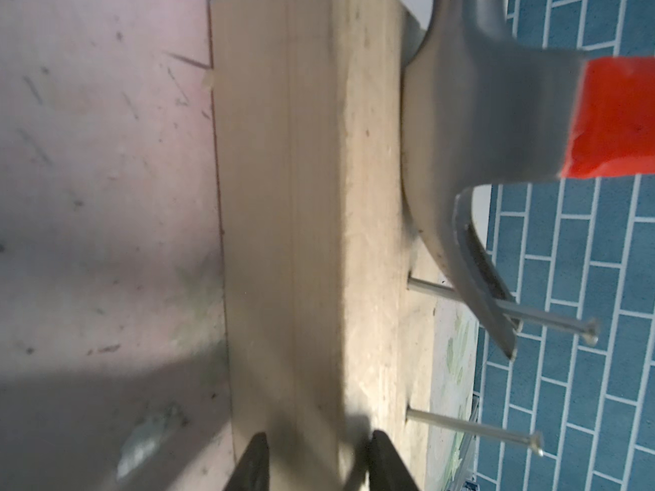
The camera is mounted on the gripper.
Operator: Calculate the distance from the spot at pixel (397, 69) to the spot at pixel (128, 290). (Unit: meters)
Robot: It's about 0.081 meters.
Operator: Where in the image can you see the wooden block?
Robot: (304, 184)
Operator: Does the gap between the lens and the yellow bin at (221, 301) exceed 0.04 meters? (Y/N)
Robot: There isn't a yellow bin in this view.
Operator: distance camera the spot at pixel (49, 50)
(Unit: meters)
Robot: The spot at pixel (49, 50) sits about 0.057 meters away.
